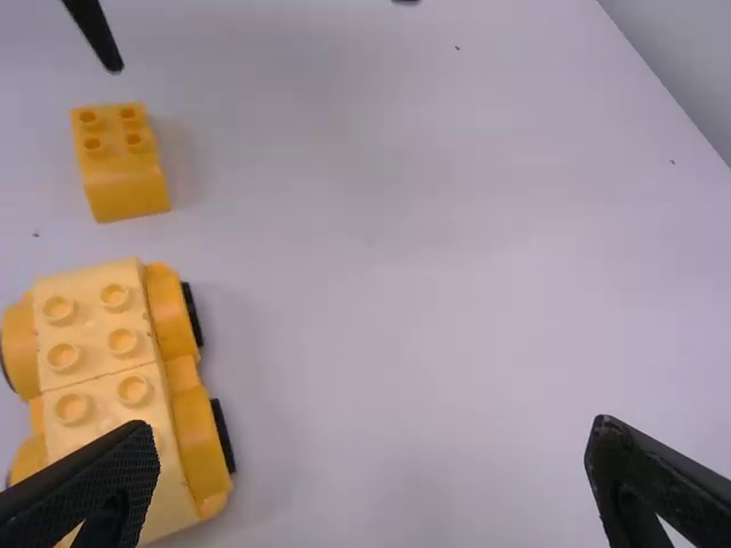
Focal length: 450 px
In the comparison between the car at (115, 378) and the brick at (120, 171), the closer to the camera is the car.
Measured end to end, the brick at (120, 171) is approximately 0.054 m.
The brick at (120, 171) and the car at (115, 378) sit about 0.099 m from each other.
